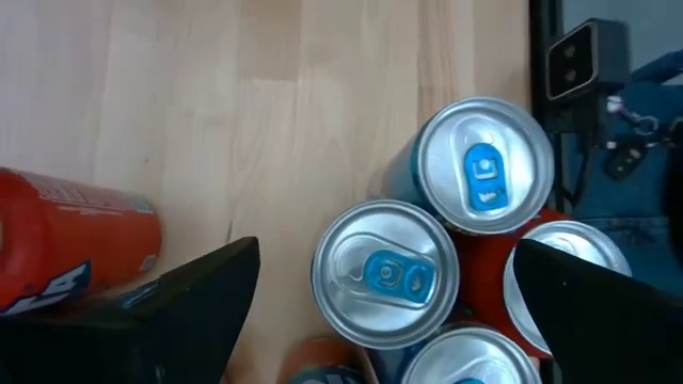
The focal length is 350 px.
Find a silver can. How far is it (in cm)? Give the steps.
Pixel: (385, 270)
Opposite edges: (320, 242), (452, 308)
Span in pixels = √((452 − 320)² + (308 − 242)²) = 148 px
Actual span ≈ 5.1 cm
Depth = focal length × actual span ÷ span in pixels = 350 × 5.1 ÷ 148 = 12.1 cm
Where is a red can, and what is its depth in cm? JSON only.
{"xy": [81, 229], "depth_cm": 15.7}
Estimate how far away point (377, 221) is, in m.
0.12
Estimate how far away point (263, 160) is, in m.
0.25
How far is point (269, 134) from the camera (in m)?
0.26
